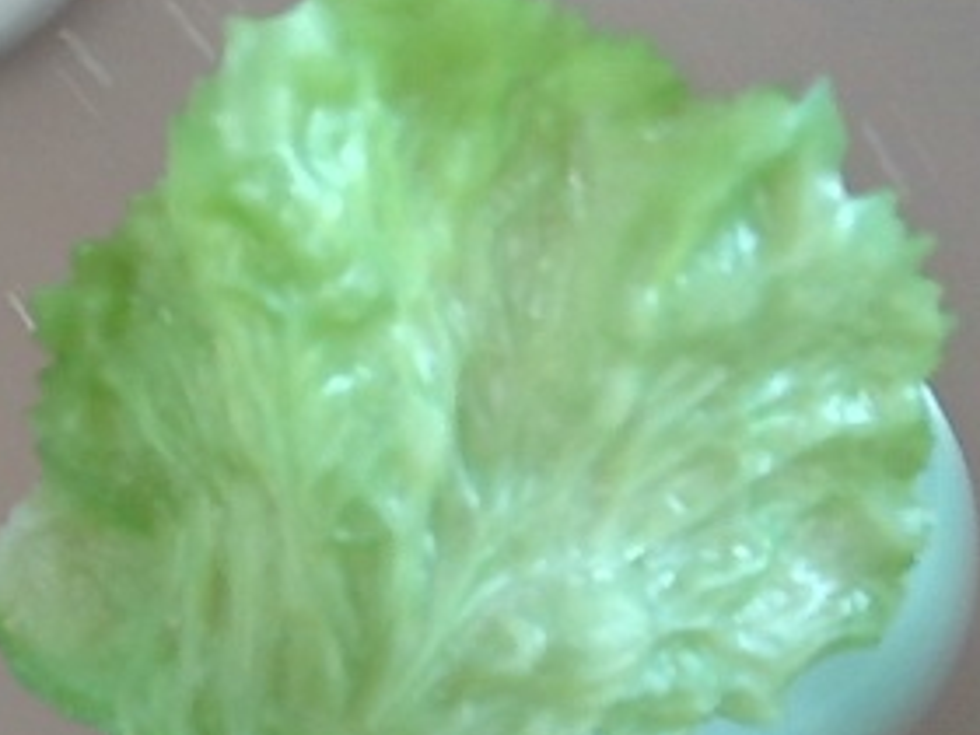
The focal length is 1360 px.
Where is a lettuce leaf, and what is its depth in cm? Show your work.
Position in the image: (467, 488)
Edge pixels: (54, 706), (838, 118)
Span in pixels = √((838 − 54)² + (706 − 118)²) = 980 px
Physical span ≈ 10.6 cm
Distance = focal length × physical span ÷ span in pixels = 1360 × 10.6 ÷ 980 = 14.7 cm
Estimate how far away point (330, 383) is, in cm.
13.6
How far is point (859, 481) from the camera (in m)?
0.146
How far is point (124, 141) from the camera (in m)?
0.470
